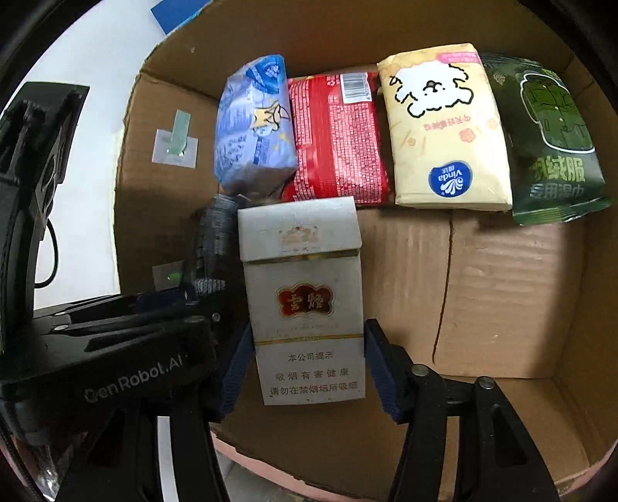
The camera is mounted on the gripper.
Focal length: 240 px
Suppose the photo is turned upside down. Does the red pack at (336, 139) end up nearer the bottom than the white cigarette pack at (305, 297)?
yes

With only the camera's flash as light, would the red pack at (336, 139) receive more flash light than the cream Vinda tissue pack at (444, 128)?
no

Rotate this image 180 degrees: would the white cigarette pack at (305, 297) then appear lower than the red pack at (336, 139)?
no

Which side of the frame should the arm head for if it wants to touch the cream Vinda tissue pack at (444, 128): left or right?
right

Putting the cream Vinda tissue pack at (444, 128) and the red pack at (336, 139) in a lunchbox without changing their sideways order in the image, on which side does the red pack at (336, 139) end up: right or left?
left

